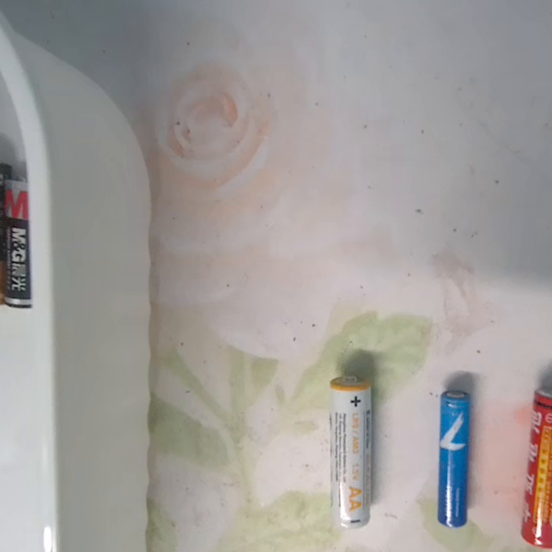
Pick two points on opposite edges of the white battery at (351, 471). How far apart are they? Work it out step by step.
Real size: about 5.0 cm
Endpoints: (351, 376), (351, 527)
Size in pixels = 527 - 376 = 151 px
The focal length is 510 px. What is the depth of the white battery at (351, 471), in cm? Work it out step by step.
Distance = focal length * real size / size in pixels = 510 * 5.0 / 151 = 16.9 cm
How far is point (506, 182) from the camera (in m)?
0.16
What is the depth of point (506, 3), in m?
0.15
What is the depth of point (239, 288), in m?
0.18
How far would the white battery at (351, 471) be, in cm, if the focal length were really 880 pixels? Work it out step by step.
Distance = focal length * real size / size in pixels = 880 * 5.0 / 151 = 29.1 cm
